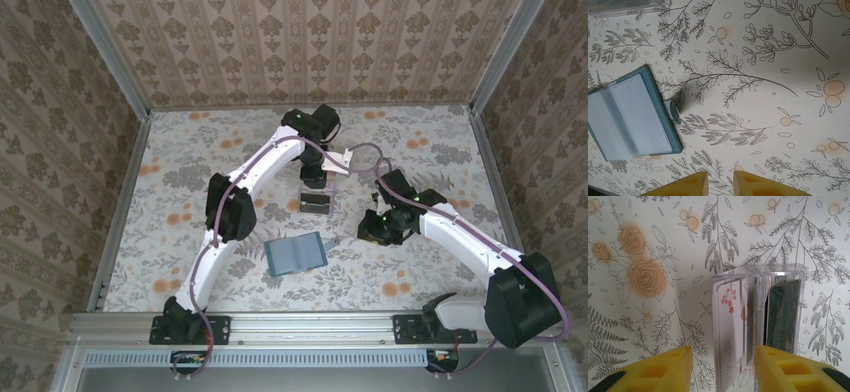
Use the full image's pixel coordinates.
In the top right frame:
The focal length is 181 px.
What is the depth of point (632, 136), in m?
0.230
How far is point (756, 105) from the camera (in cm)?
15.6
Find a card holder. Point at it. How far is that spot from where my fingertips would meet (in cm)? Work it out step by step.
Where the fingertips would meet: at (721, 179), depth ~ 9.3 cm
Card holder: at (624, 117), depth ~ 22.7 cm
Ahead = object depth - fingertip depth = 22.7 - 9.3 = 13.4 cm
Right of the fingertips ~ -12.0 cm
Down from the fingertips ~ -2.7 cm
Straight-line distance = sqrt(ahead**2 + right**2 + down**2) = sqrt(13.4**2 + (-12.0)**2 + (-2.7)**2) = 18.2 cm
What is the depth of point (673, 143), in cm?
20.8
